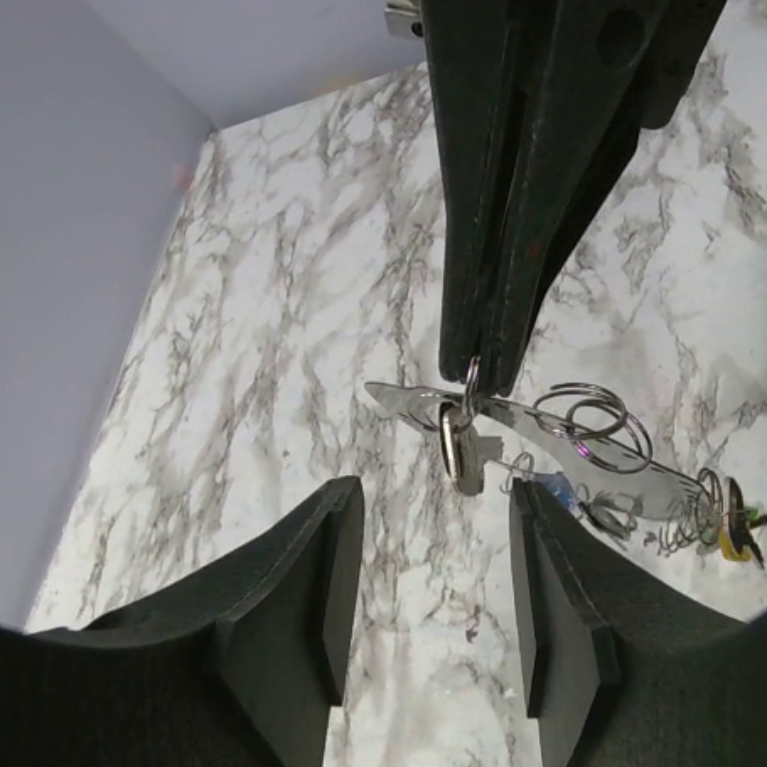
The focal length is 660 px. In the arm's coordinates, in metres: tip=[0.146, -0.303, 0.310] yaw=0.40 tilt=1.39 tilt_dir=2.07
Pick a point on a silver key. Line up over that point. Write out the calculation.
Silver key: at (461, 452)
Where the gripper would land: (682, 658)
Error right in the picture ≈ -0.001 m
Error up in the picture ≈ 0.017 m
Picture right, in the arm's axes = (cos(yaw), sin(yaw)) = (cos(0.40), sin(0.40)) = (0.921, 0.389)
Picture up, in the arm's axes = (-sin(yaw), cos(yaw)) = (-0.389, 0.921)
Move = error right * picture right + error up * picture up = -0.001 * (0.921, 0.389) + 0.017 * (-0.389, 0.921) = (-0.008, 0.015) m
Goal = tip + move = (0.146, -0.303) + (-0.008, 0.015) = (0.138, -0.288) m
Distance to move = sqrt((-0.008)^2 + 0.015^2) = 0.017 m
Lined up already (within 0.02 m)? 0.017 < 0.02, so yes
